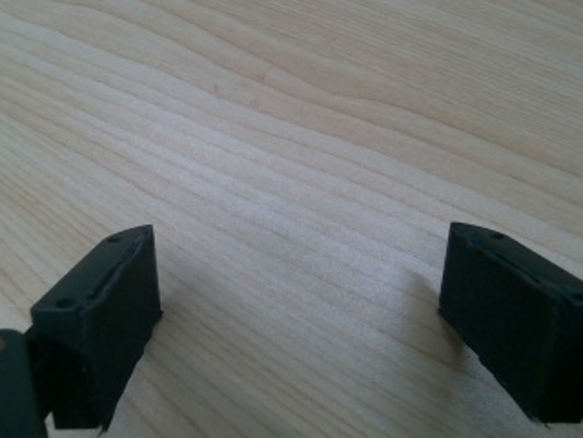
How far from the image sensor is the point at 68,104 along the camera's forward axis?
5.32 inches

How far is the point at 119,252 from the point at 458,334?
85mm

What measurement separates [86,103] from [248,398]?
0.371ft

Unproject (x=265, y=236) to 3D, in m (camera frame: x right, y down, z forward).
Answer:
(-0.008, 0.005, 0.115)

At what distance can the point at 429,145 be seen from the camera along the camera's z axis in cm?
13.5

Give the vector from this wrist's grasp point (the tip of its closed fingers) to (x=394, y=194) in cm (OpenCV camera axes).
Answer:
(3.0, -1.4, 1.2)

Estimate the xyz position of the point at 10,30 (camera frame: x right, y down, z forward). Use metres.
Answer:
(-0.115, -0.077, 0.154)

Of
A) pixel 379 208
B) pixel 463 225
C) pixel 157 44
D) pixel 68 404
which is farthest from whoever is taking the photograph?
pixel 157 44

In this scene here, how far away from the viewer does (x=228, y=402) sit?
9.3 centimetres

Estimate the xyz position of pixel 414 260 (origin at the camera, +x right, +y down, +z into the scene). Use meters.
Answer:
(0.035, 0.012, 0.114)

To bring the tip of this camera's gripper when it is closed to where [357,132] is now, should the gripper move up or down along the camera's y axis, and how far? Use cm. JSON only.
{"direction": "up", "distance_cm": 3.6}

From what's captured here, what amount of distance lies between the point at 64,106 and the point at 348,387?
0.13 meters

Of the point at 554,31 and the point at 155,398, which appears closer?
the point at 155,398

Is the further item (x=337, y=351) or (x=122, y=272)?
(x=337, y=351)

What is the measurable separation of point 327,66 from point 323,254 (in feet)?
0.26

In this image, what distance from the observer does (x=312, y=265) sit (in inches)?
4.38

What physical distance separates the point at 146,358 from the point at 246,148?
0.230 feet

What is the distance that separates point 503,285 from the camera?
0.240 ft

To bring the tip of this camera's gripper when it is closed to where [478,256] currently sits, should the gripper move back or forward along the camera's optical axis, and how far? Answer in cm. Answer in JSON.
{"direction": "back", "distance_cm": 3.3}

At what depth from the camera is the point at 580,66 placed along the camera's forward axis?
0.16 m

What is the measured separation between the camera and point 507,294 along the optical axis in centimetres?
7.2

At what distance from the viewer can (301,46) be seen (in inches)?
6.16

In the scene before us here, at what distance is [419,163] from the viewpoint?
13.1cm

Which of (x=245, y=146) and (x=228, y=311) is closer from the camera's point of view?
(x=228, y=311)

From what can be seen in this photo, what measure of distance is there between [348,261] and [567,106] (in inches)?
4.09

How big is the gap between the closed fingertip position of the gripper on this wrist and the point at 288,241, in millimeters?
3

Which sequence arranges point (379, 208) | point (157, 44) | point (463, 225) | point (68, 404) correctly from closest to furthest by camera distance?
point (68, 404) < point (463, 225) < point (379, 208) < point (157, 44)
